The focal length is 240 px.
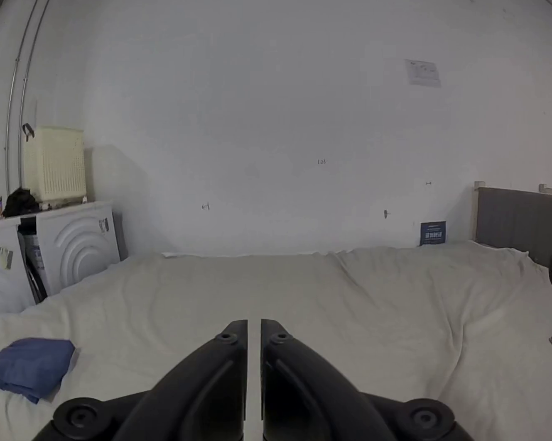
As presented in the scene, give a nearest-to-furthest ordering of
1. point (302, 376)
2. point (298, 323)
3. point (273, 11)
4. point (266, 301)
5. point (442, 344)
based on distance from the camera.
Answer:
point (302, 376), point (442, 344), point (298, 323), point (266, 301), point (273, 11)

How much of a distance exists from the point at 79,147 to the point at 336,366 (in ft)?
5.690

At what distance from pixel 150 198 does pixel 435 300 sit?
1.481 meters

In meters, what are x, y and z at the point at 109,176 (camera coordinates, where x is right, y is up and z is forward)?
(-1.109, 0.299, 1.308)

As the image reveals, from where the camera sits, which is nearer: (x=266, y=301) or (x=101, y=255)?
(x=266, y=301)

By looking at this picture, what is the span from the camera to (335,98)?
44.00 inches

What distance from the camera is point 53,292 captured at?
0.723 meters

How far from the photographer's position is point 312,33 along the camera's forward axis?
1053mm

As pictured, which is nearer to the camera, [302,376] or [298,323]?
[302,376]

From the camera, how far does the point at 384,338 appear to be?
480 millimetres

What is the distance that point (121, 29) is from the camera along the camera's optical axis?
1.114 meters

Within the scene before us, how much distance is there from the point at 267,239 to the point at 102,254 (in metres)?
0.953

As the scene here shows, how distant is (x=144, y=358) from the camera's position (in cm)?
41.2

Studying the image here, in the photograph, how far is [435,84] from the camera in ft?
3.401

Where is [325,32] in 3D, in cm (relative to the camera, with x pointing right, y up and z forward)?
(31.1, 105.2, 104.5)

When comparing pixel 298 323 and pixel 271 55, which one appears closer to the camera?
pixel 298 323

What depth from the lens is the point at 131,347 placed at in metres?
0.440

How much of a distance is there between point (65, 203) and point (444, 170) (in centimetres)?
221.2

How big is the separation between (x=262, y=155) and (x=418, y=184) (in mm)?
870

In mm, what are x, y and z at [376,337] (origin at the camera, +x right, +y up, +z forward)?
(241, -274, 487)

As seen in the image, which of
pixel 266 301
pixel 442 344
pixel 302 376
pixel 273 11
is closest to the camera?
pixel 302 376

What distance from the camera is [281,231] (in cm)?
125.5

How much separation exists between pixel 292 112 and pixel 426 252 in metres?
0.972
